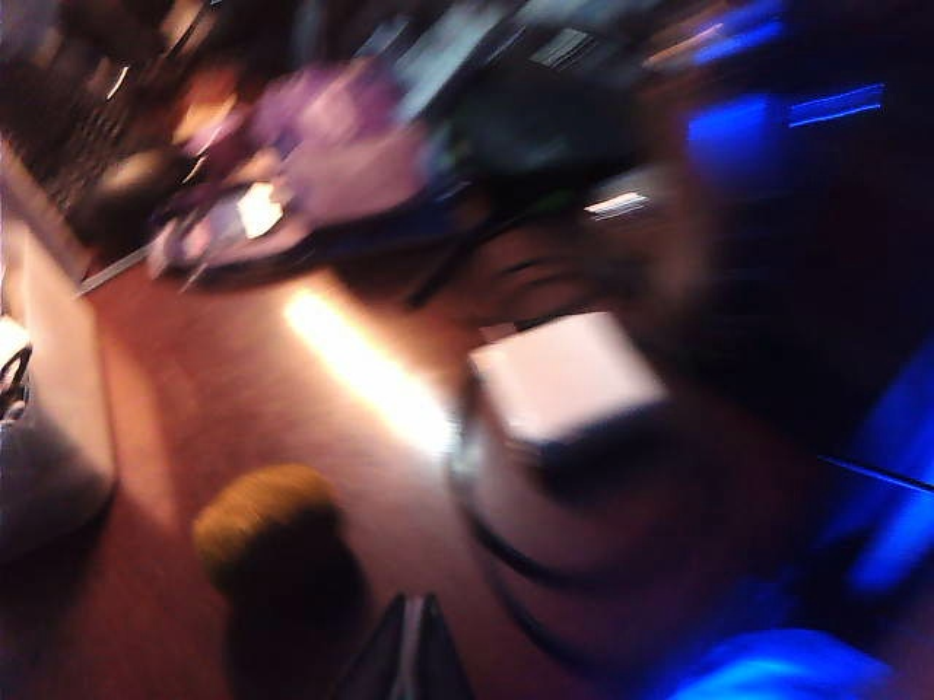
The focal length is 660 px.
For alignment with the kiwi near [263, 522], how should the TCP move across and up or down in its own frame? left 9.3 cm; down 15.0 cm
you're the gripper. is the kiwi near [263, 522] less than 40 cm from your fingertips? yes
